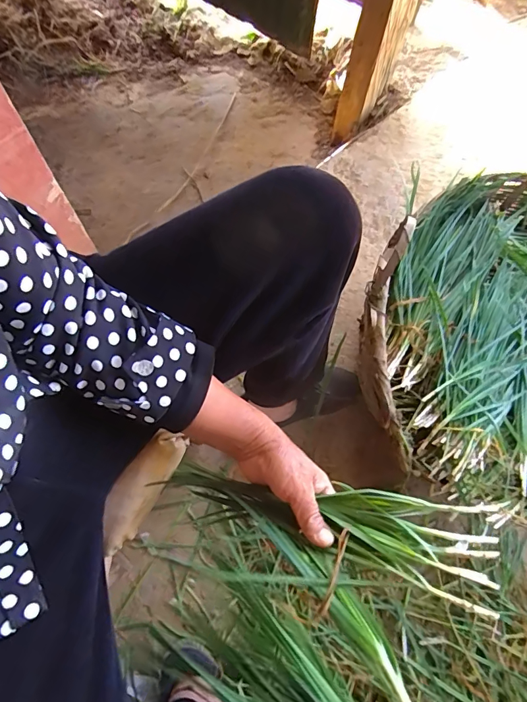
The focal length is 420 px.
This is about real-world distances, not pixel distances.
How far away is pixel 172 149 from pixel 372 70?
659 mm

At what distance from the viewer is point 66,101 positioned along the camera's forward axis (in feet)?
4.57

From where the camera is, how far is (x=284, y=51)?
1.34m

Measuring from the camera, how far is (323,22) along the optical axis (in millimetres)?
1212

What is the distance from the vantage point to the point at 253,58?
1415 mm

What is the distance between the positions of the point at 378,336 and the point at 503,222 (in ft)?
1.02

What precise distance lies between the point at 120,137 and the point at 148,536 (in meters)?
1.21

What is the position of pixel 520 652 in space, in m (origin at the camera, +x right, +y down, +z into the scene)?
(0.399, 0.469, 0.657)

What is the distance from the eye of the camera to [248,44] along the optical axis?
4.600 feet

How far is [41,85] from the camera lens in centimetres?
144.9

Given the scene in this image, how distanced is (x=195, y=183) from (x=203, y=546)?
103.3 centimetres

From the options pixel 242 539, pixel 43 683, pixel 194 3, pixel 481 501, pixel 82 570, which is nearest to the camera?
pixel 43 683

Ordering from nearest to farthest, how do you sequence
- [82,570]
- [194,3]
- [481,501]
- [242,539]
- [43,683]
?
[43,683], [82,570], [481,501], [242,539], [194,3]

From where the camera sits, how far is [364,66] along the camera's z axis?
38.66 inches

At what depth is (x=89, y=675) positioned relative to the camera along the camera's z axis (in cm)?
33.0

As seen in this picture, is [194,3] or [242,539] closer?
[242,539]

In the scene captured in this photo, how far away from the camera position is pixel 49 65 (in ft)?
4.88

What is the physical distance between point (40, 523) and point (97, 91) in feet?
5.16

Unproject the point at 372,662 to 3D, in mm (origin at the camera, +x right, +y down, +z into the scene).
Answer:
(89, 255, 346)

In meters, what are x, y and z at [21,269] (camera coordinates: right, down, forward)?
(-0.162, -0.054, 0.282)

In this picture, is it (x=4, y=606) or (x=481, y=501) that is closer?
(x=4, y=606)

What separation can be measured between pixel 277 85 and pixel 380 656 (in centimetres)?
153.7
